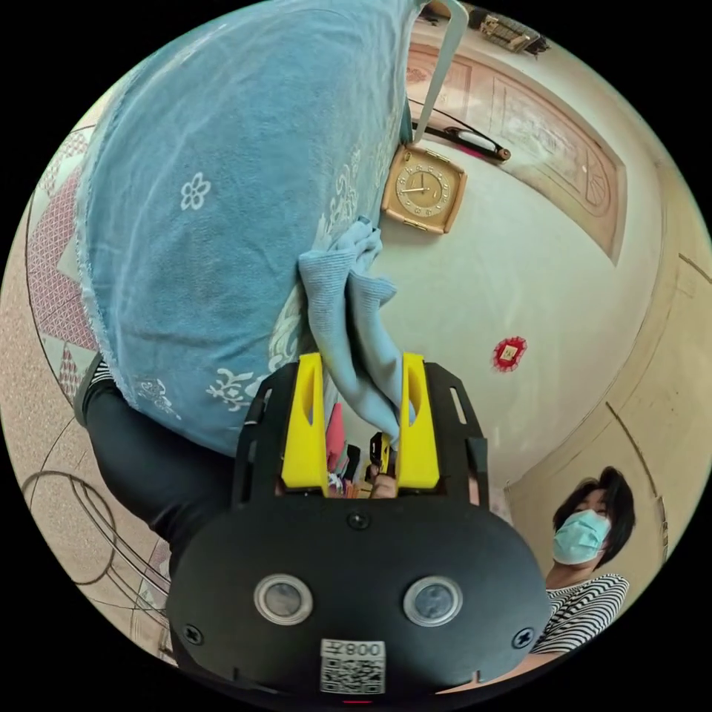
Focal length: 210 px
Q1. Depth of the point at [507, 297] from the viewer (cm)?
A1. 129.0 centimeters, roughly.

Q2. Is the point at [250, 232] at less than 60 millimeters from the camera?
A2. no

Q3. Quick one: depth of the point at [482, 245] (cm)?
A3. The point at [482, 245] sits about 112.9 centimeters away.

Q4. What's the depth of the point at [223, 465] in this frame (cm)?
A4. Depth: 28.9 centimeters.

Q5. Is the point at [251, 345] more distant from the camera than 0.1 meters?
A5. yes

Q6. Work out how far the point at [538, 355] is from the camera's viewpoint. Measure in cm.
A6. Maybe 149.7 centimeters.

